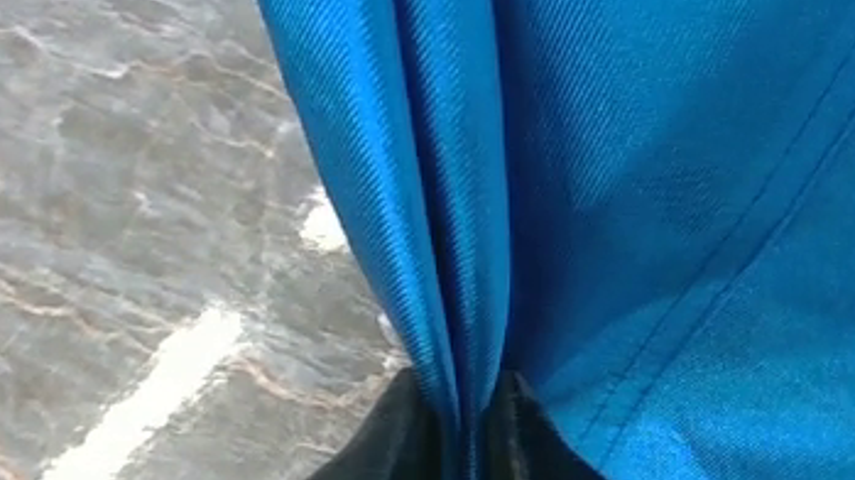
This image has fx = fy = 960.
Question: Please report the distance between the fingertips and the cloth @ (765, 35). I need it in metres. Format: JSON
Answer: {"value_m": 0.069}

